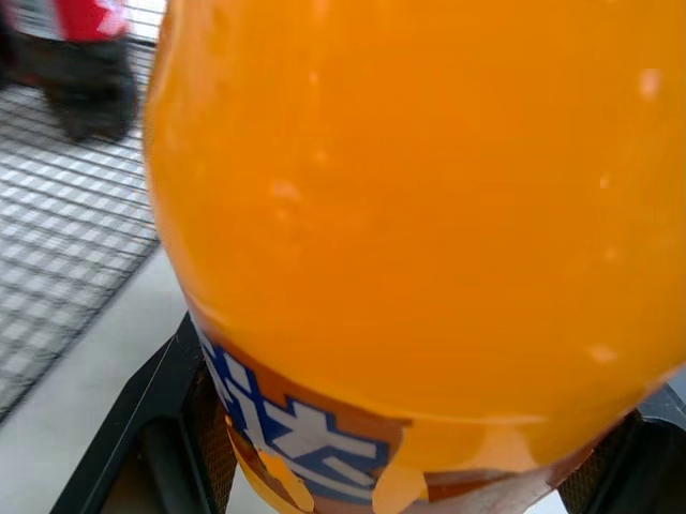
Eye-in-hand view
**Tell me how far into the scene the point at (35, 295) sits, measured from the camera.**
0.193m

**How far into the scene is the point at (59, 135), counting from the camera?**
0.278m

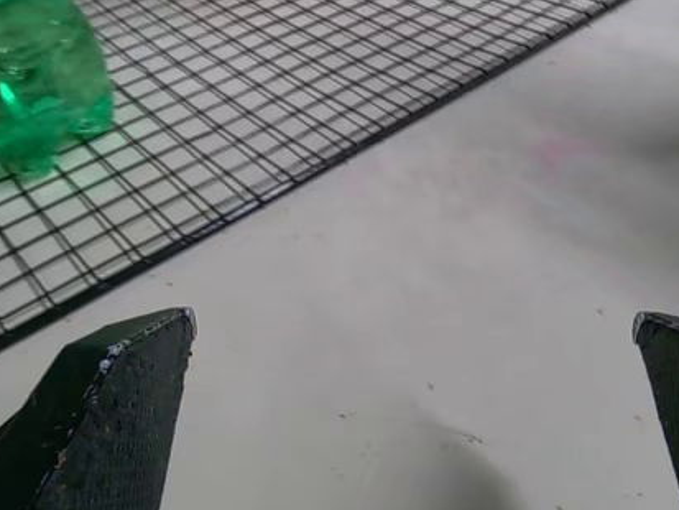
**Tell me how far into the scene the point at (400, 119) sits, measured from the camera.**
0.217m

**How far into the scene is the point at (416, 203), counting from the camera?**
0.187m

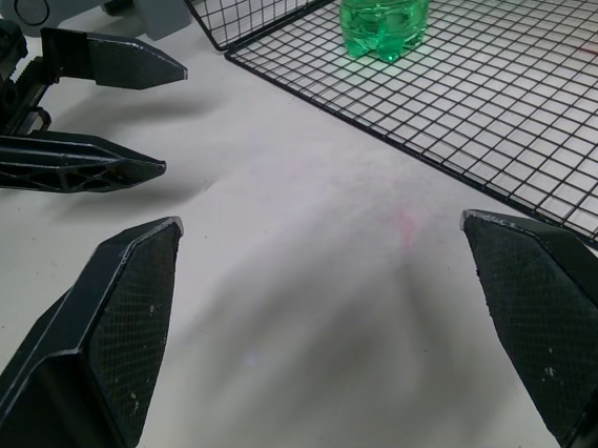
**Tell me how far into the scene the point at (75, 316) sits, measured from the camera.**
0.061m

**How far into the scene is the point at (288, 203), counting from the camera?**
0.211m

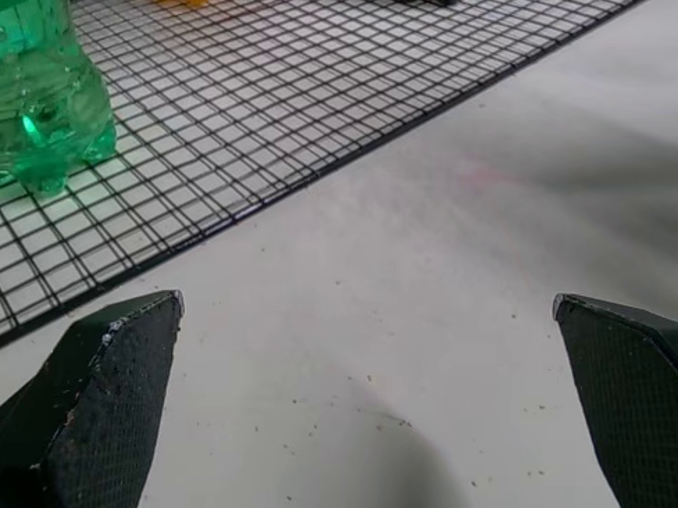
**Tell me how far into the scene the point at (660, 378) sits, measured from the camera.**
0.072m

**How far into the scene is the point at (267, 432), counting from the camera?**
0.134m

